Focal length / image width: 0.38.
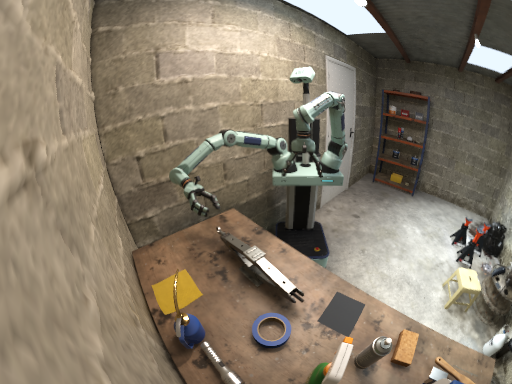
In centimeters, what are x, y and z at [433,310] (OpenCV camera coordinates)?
(158.0, 105.5, 97.2)

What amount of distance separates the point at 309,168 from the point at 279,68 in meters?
0.935

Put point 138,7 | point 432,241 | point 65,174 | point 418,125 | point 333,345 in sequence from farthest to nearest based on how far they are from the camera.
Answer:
point 418,125
point 432,241
point 138,7
point 333,345
point 65,174

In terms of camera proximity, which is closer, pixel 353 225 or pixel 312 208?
pixel 312 208

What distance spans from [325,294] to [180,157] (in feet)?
3.755

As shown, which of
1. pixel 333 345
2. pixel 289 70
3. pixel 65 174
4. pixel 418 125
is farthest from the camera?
pixel 418 125

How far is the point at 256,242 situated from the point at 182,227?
78.6 centimetres

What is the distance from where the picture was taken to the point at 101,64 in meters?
0.677

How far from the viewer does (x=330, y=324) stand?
465 mm

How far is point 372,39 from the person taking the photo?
1.803 m

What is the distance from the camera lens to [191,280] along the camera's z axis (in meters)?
0.655

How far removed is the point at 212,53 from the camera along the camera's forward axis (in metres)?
1.079

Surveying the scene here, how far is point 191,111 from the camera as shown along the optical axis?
1157mm

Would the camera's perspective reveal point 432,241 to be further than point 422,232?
No

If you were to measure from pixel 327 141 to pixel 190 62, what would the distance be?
72.17 inches

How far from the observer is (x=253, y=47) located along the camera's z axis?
1244 mm

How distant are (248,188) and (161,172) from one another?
0.779m

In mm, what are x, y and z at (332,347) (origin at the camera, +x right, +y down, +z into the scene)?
(216, 439, 395)

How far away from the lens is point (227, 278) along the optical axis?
668mm

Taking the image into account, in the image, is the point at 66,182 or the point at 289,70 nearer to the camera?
the point at 66,182

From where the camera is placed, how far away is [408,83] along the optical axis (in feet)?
7.950

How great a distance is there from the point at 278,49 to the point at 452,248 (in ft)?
10.079

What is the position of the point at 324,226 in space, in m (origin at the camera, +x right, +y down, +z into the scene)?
(0.857, 0.431, 2.303)
